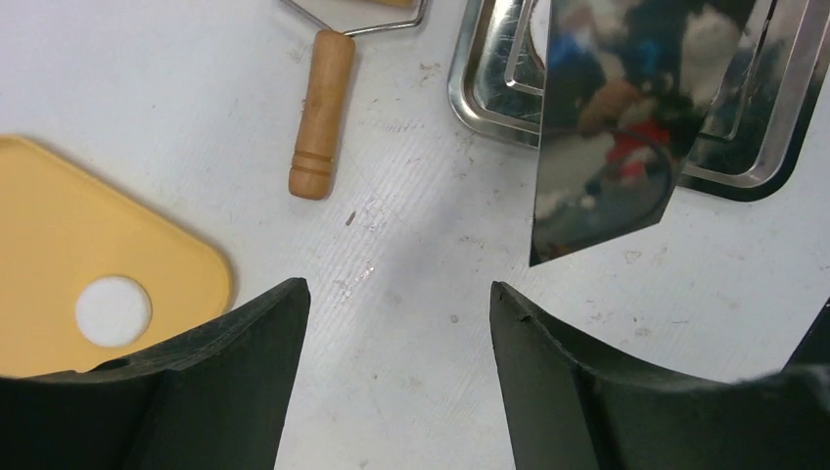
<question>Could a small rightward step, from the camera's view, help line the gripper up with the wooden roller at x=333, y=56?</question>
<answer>No</answer>
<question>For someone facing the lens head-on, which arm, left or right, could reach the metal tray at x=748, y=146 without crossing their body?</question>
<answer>Left</answer>
